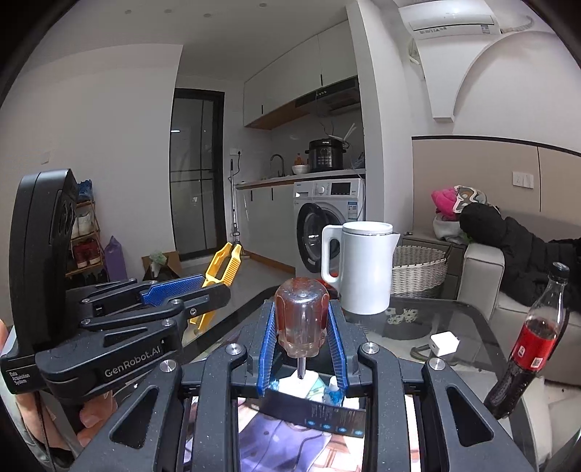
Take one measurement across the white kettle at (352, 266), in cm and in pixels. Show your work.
Physical size ≈ 19.4 cm
Edge pixels: (321, 265), (392, 269)
Apparent size = √((392 - 321)² + (269 - 265)²) = 71 px
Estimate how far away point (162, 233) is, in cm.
157.8
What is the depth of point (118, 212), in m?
1.297
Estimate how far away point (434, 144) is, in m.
1.308
